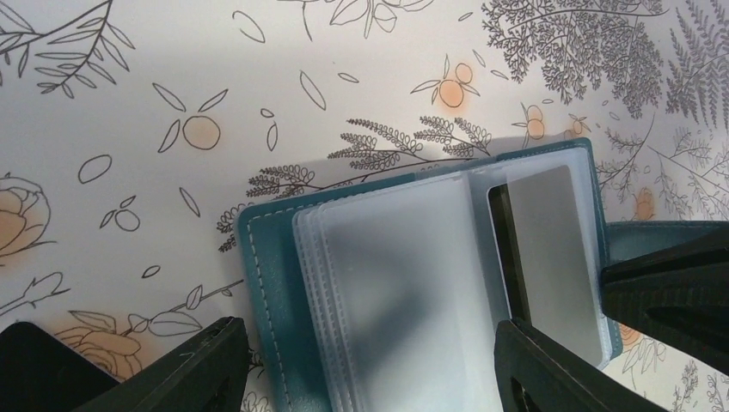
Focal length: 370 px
The estimated depth of pixel (658, 33) from the camera is 21.6 cm.
The Euclidean distance from pixel (658, 33) to pixel (499, 172) measures 17.7 cm.
The distance separating pixel (651, 293) and pixel (315, 359) is roughly 13.3 cm.
The distance from the camera to pixel (651, 293) is 14.4 cm.
Checking pixel (315, 359) against pixel (499, 172), the farther from the camera turns out to be pixel (499, 172).
